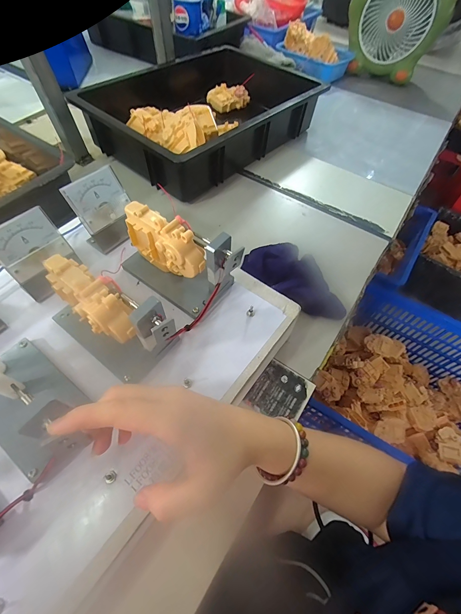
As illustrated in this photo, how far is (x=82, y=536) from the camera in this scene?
0.218m

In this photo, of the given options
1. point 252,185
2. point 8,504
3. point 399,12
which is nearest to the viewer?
point 8,504

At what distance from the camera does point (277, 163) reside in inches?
23.20

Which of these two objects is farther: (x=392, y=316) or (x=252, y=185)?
(x=392, y=316)

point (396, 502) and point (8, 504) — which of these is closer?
point (8, 504)

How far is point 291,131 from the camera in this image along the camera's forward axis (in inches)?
24.92

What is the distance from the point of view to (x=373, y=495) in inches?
11.24

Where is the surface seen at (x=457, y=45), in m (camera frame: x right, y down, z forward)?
(0.812, -0.935, 1.023)

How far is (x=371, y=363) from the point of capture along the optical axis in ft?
3.015

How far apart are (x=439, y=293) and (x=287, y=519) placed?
4.224 ft

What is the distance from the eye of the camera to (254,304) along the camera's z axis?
0.335 m

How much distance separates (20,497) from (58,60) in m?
0.901

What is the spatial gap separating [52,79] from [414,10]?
97.1 centimetres

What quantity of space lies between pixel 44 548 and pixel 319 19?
1802 millimetres

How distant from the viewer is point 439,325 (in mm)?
878

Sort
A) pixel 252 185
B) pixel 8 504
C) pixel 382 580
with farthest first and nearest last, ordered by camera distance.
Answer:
1. pixel 252 185
2. pixel 382 580
3. pixel 8 504

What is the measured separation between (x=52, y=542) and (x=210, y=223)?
44.0 centimetres

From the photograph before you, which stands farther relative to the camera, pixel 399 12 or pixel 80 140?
pixel 399 12

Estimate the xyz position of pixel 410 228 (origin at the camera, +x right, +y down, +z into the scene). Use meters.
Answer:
(0.729, -0.319, 1.158)

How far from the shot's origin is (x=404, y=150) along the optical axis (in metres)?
0.686

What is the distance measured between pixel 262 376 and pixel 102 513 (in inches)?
8.20

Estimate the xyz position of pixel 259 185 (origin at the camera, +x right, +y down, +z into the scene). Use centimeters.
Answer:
(5.6, -23.6, 55.7)

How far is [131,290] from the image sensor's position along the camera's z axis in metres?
0.335
